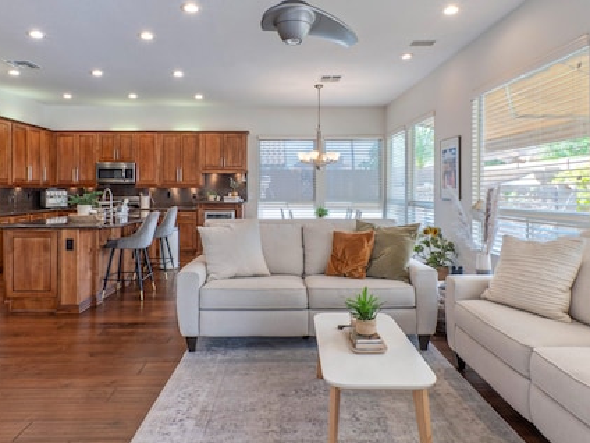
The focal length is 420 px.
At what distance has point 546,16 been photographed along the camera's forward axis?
126 inches

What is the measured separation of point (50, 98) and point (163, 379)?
639 centimetres

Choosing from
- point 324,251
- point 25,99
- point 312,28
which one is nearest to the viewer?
point 312,28

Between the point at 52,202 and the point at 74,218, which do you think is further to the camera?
the point at 52,202

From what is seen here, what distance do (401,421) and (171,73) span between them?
5.07 metres

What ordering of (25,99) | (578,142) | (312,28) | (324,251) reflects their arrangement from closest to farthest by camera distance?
(312,28), (578,142), (324,251), (25,99)

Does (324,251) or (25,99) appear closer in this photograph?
(324,251)

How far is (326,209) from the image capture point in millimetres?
7940

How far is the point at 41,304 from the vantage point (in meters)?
4.20

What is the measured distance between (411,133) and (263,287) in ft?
14.4

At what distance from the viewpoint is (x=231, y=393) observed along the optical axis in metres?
2.53

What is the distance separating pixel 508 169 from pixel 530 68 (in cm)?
90

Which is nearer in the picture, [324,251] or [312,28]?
[312,28]

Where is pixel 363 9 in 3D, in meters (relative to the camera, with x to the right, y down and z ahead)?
(0.61, -1.87, 3.62)

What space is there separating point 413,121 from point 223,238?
4032mm

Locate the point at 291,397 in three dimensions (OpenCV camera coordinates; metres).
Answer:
(-0.02, 1.02, 2.47)

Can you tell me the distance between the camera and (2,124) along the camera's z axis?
6.27m

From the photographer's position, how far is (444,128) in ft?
17.0

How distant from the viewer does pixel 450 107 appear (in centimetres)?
502

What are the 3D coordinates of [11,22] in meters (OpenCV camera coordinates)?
(-2.65, -1.87, 3.93)

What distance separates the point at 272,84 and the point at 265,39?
1.87m

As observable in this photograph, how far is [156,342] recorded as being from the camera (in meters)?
3.40

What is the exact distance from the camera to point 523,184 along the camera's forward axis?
362 cm
